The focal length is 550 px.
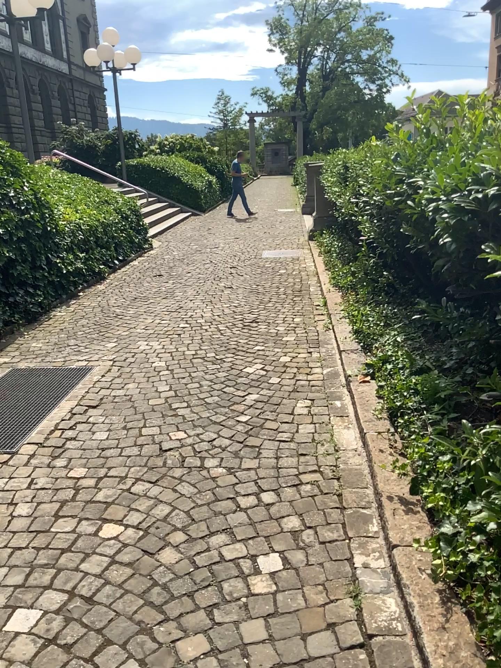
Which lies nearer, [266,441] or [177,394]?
[266,441]

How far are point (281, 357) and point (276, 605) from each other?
2384 mm

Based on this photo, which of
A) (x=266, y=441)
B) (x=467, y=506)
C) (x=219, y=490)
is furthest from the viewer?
(x=266, y=441)

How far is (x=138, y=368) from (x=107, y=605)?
2.26 m

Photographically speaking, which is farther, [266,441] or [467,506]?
[266,441]

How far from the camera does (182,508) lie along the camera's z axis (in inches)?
95.9

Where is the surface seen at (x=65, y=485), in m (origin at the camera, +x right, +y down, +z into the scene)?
(-0.87, 0.75, 2.63)

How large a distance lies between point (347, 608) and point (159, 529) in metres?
0.84

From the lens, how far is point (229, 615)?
6.12ft

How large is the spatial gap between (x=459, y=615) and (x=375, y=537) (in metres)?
0.54

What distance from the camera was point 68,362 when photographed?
4203 millimetres

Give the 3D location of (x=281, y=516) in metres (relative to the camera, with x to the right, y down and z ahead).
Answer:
(0.14, 0.81, 2.36)

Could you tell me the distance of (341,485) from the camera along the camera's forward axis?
2.53m

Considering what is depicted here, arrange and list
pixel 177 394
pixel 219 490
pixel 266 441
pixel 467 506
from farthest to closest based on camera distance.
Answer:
1. pixel 177 394
2. pixel 266 441
3. pixel 219 490
4. pixel 467 506

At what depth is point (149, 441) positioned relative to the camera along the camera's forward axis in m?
3.03

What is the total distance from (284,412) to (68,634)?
70.2 inches

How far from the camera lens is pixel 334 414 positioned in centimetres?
322

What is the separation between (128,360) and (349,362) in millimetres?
1655

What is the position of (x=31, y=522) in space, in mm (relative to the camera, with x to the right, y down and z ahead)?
(-935, 837, 2379)

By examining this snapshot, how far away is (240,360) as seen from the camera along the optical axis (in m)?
4.16

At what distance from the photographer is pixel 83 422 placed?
3.25 m

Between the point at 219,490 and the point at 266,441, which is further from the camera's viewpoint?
the point at 266,441

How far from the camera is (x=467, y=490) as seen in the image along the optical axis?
6.68 ft
